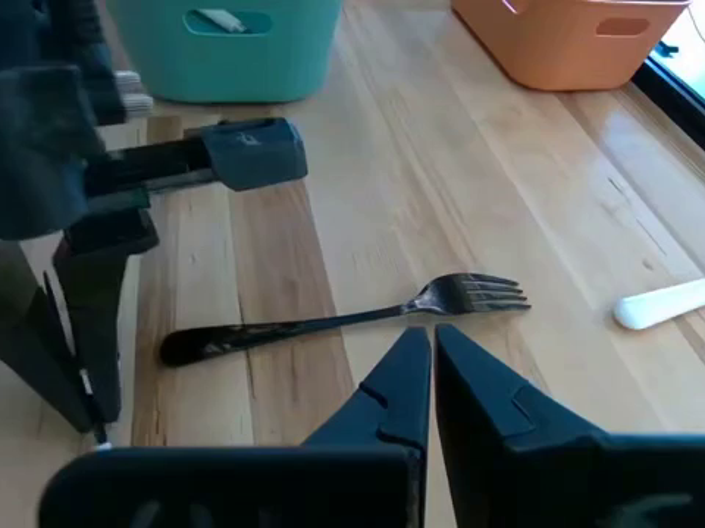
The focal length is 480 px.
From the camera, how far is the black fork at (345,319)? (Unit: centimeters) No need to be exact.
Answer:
22 cm
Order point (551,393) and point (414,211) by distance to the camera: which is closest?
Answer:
point (551,393)
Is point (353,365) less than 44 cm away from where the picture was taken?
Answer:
yep
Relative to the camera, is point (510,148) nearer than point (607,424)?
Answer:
nope
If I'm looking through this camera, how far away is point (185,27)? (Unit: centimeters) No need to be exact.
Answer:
27 cm
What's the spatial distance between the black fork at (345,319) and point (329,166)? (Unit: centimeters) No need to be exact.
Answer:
11 cm
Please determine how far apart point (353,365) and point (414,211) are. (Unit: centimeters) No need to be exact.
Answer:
11 cm
